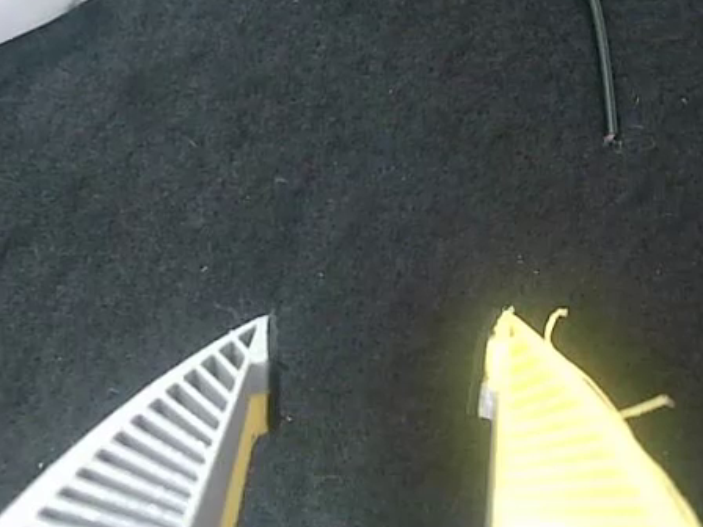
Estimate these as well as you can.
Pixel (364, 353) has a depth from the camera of 168 millimeters.
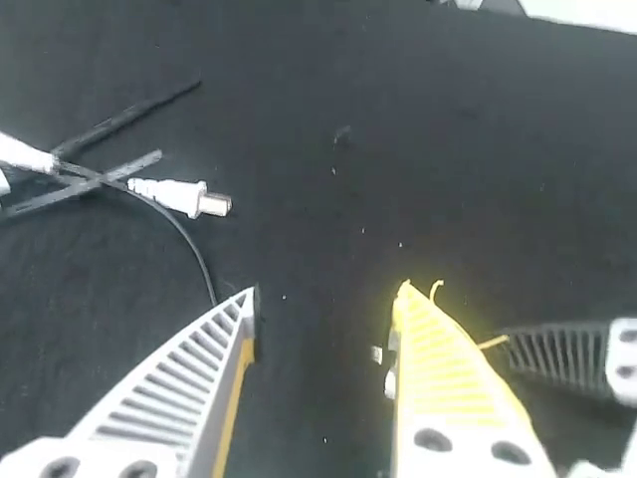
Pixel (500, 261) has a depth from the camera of 266 millimeters.
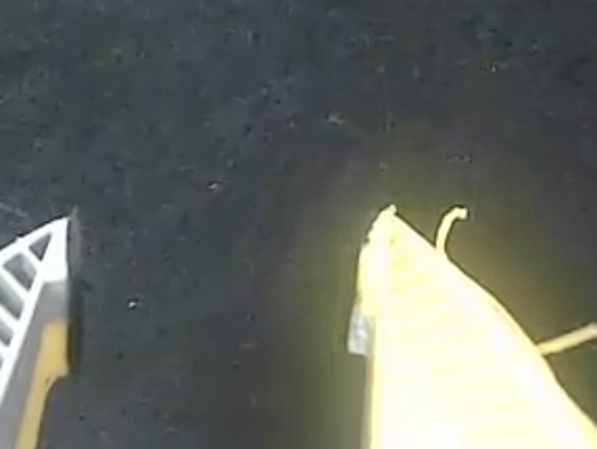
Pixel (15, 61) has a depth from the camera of 185 millimeters.
